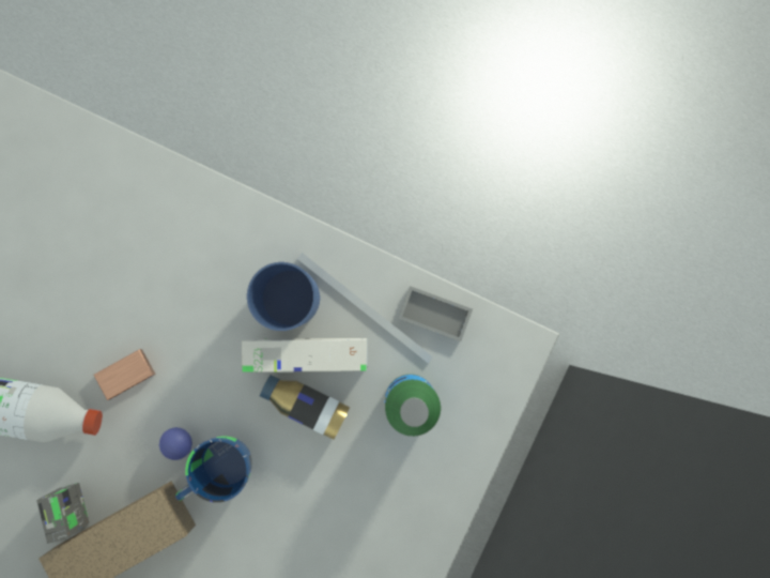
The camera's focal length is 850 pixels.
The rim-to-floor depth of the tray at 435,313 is 1 cm.
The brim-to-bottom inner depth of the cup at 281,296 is 10 cm.
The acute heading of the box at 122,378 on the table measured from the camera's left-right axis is 29°.
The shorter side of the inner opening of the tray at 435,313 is 3 cm.
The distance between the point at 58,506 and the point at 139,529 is 10 cm.
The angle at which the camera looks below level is 88°.
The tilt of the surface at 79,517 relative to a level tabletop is 90°.
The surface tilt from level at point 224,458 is 0°.
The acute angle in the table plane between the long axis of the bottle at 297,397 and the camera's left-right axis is 26°.
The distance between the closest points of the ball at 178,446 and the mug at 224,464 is 1 cm.
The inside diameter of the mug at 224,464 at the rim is 7 cm.
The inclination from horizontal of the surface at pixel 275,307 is 0°.
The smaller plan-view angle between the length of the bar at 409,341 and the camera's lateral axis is 39°.
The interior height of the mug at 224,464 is 6 cm.
